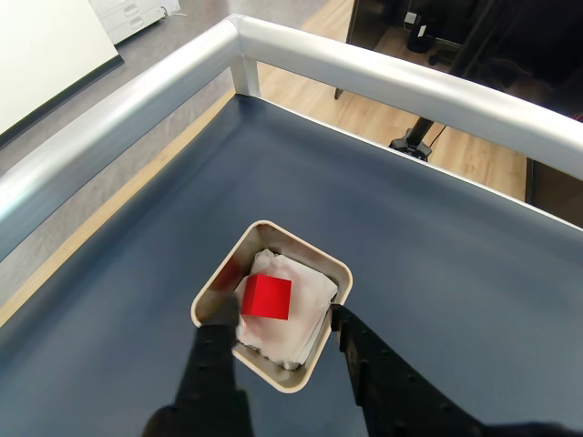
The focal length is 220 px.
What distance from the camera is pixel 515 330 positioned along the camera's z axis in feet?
0.657

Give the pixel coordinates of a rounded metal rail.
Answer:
(391, 81)

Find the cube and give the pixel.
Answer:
(266, 298)

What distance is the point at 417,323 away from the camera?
20.3cm

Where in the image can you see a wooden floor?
(383, 117)

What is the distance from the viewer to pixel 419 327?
0.201 meters
